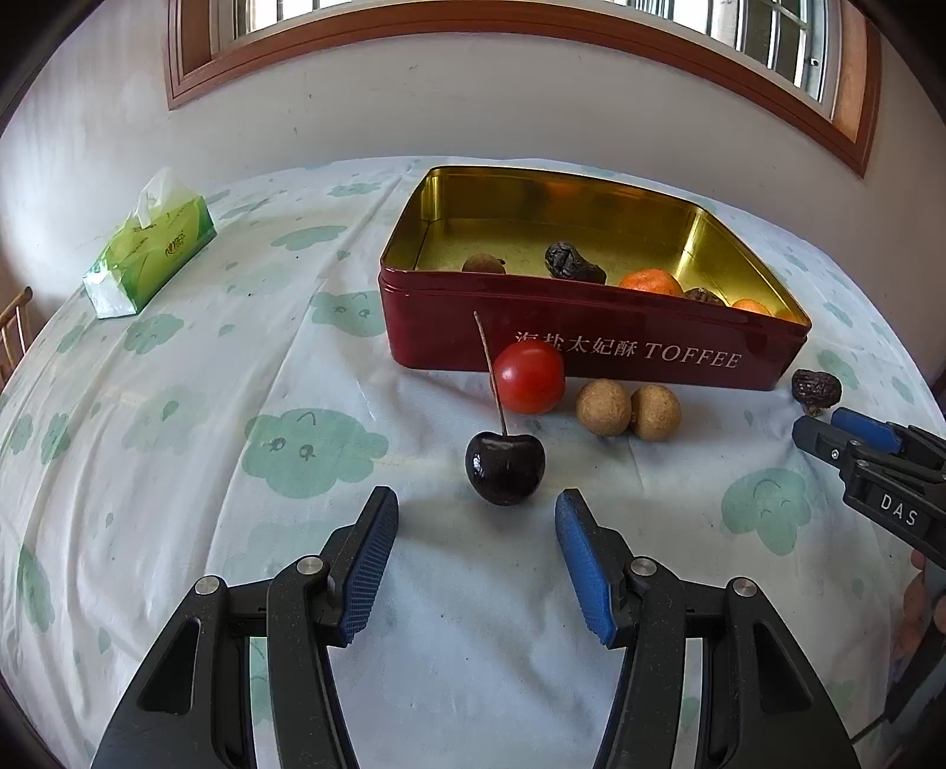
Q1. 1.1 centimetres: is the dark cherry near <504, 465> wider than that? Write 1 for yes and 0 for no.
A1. 1

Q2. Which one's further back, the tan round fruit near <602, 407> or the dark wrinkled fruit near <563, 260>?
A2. It's the dark wrinkled fruit.

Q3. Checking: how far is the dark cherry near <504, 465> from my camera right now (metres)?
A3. Roughly 0.116 metres from the viewpoint.

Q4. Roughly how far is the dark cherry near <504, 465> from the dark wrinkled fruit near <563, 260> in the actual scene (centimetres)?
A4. Looks like 13.0 centimetres.

